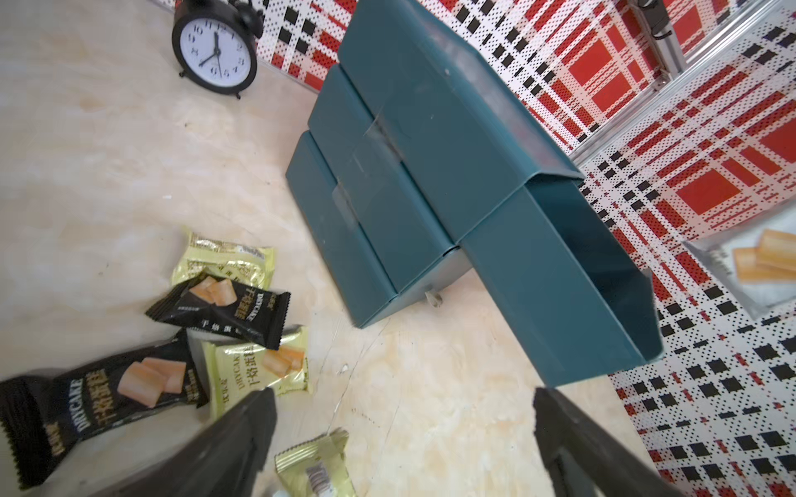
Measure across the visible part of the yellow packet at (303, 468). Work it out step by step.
True size ≈ 4.9 cm
Opposite edges: (276, 473), (344, 463)
Size in the image = √((344 − 276)² + (473 − 463)²) = 69 px
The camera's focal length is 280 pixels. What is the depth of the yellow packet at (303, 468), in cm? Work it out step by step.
Depth = focal length × true size ÷ size in the image = 280 × 4.9 ÷ 69 = 19.9 cm
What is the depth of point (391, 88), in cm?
22.1
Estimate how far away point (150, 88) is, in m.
0.31
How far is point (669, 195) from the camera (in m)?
0.64
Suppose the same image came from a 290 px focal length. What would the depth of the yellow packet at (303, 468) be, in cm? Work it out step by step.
Depth = focal length × true size ÷ size in the image = 290 × 4.9 ÷ 69 = 20.6 cm
